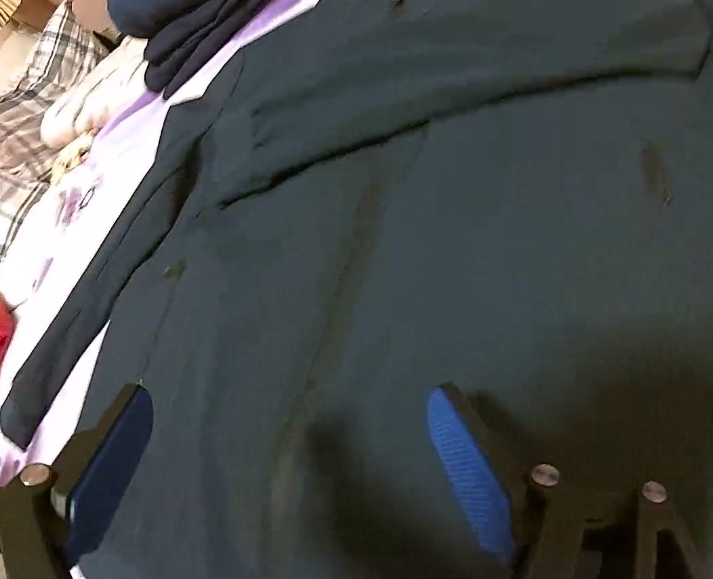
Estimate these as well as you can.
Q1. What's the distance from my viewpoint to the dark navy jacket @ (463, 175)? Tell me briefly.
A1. Somewhere near 204 millimetres.

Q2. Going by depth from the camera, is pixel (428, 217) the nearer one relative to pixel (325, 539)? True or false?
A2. false

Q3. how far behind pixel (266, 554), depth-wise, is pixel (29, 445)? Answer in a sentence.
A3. The gap is 188 millimetres.

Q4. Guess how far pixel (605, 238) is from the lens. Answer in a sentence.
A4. That's 148 millimetres.

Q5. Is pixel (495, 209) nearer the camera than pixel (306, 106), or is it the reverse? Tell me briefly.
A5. Pixel (495, 209), it seems.

